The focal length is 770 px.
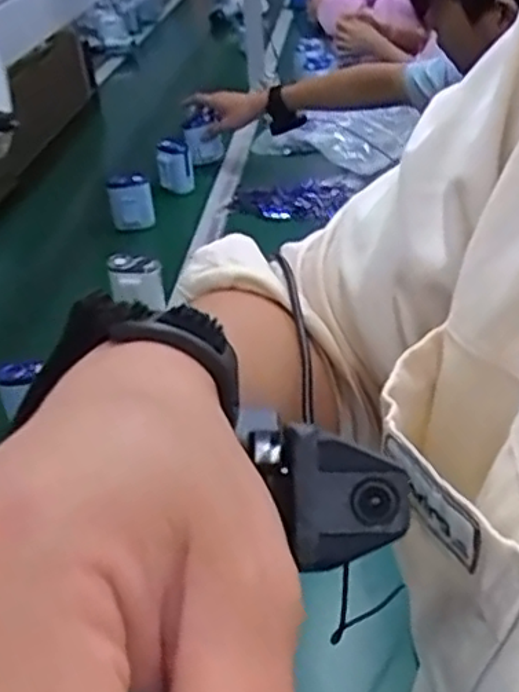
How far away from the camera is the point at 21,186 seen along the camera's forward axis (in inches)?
62.66

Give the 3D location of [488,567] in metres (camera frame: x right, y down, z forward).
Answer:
(0.054, 0.052, 0.177)

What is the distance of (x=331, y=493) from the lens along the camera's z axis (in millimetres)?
175

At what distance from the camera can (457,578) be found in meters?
0.199

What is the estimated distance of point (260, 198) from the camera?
1.336 meters

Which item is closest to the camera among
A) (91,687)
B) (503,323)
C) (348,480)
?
(91,687)

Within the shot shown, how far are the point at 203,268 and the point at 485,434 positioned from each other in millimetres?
143

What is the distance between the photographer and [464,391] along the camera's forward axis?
0.233 metres

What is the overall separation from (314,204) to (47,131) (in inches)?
27.01

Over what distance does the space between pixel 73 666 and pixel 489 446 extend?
169mm

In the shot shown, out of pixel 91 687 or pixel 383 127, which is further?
pixel 383 127

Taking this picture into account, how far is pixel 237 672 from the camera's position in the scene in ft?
0.371

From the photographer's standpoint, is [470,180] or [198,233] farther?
[198,233]

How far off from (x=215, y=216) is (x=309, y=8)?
4.202 ft

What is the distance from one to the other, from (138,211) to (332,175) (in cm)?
37.1

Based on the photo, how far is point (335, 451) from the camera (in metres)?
0.177

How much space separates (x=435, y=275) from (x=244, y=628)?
0.158 meters

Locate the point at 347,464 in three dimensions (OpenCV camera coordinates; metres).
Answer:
(0.020, 0.028, 0.176)

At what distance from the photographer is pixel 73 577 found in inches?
3.92

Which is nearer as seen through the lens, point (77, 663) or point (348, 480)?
point (77, 663)

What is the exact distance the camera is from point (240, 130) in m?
1.541

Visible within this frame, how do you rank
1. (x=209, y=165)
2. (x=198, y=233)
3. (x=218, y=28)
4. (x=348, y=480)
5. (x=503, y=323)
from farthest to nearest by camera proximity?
1. (x=218, y=28)
2. (x=209, y=165)
3. (x=198, y=233)
4. (x=503, y=323)
5. (x=348, y=480)

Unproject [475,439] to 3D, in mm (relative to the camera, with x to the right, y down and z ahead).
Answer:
(67, 29, 236)
